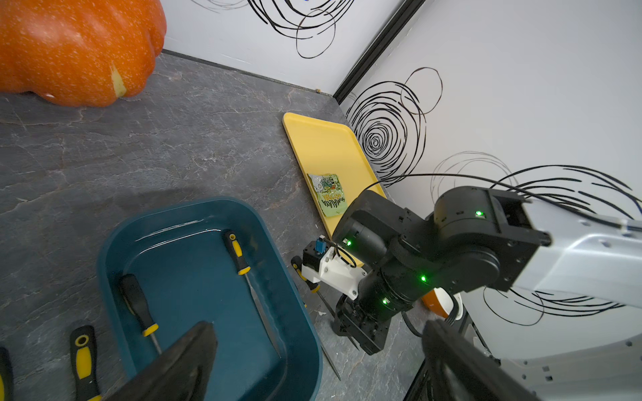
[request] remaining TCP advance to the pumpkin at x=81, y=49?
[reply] 8 inches.
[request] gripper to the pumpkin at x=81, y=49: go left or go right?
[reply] Left.
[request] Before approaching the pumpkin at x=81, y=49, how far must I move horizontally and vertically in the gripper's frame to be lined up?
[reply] 9 inches to the left; 5 inches up.
